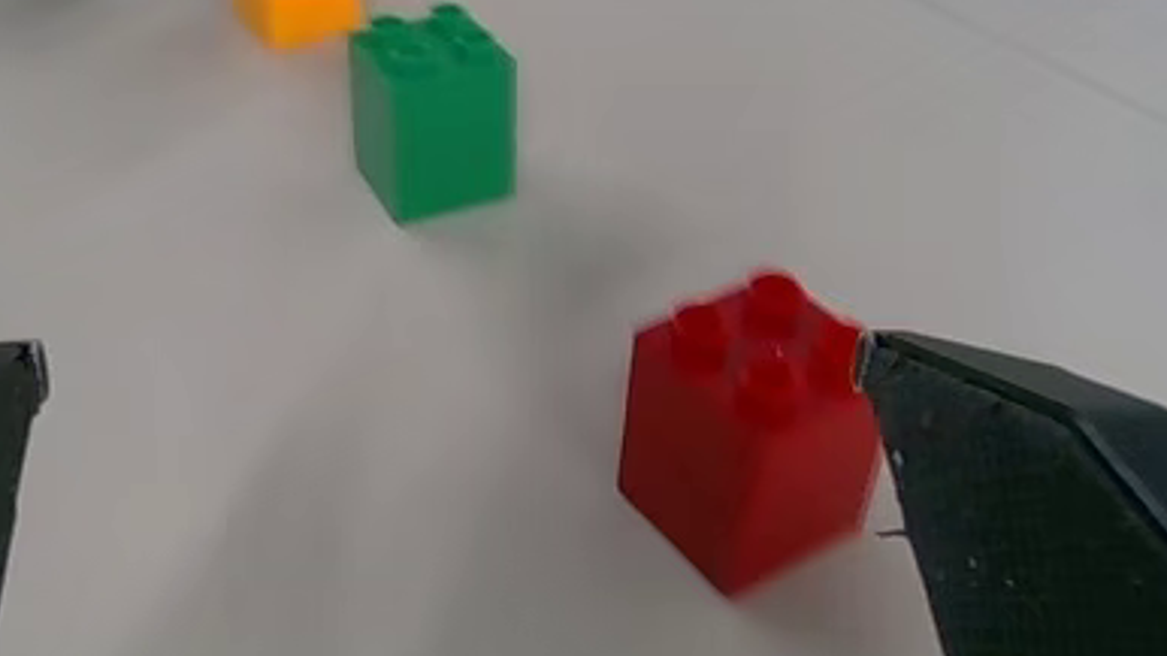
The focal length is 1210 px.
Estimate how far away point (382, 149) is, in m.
0.280
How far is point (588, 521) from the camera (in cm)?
20.9
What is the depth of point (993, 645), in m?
0.082
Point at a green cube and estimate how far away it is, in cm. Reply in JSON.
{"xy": [430, 77], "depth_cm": 26.5}
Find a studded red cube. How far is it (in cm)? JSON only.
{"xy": [754, 424], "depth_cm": 17.8}
